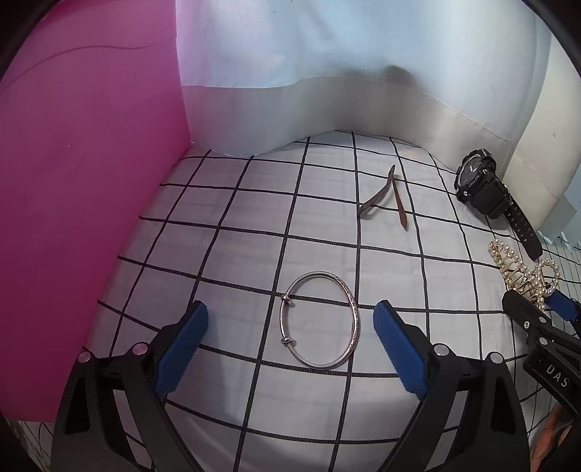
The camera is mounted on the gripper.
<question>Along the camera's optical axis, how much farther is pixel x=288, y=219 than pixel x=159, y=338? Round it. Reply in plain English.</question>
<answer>Approximately 3 in.</answer>
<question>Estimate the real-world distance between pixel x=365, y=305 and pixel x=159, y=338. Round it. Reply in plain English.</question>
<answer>4 in or so.</answer>
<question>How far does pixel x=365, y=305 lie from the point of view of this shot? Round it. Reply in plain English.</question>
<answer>5 in or so.</answer>
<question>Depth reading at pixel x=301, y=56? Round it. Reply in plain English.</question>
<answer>5 in from the camera.</answer>
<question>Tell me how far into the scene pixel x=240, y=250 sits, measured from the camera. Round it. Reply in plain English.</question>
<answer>Looks like 5 in.</answer>
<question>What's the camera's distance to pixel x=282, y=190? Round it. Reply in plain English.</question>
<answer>The camera is 6 in from pixel x=282, y=190.</answer>
